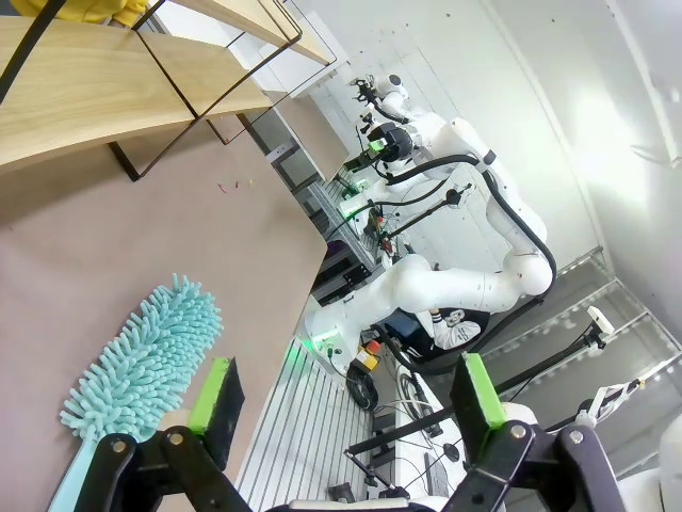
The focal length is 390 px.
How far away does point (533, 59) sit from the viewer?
2734 mm

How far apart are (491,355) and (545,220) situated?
58.77 inches

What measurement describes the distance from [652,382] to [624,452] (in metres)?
0.608

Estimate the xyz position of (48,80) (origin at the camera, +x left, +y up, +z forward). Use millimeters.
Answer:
(294, 182, 275)

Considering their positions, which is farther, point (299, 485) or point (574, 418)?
point (574, 418)

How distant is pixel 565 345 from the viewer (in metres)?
3.086

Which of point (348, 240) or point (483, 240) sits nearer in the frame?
point (348, 240)

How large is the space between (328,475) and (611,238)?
12.291ft

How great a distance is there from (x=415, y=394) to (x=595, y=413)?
72.7cm

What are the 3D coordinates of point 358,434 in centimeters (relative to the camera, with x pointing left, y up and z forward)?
(-5.0, -50.6, 106.1)

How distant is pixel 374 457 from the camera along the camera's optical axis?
1.003 meters

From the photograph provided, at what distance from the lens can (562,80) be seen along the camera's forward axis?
2.512 m

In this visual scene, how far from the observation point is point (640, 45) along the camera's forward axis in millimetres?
1332

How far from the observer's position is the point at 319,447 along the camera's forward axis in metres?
0.881

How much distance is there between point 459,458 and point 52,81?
64.53 inches

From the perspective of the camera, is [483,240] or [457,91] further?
[483,240]

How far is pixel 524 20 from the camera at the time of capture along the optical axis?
2.396m

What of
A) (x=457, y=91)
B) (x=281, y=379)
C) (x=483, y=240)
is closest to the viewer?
(x=281, y=379)

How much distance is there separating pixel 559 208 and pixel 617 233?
67.7 cm

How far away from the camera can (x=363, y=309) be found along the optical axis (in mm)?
1097

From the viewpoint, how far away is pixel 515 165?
133.26 inches

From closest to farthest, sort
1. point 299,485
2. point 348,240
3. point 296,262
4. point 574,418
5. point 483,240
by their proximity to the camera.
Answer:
1. point 299,485
2. point 296,262
3. point 574,418
4. point 348,240
5. point 483,240

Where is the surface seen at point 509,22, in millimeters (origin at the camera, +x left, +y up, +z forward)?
(-1450, 2062, 2664)
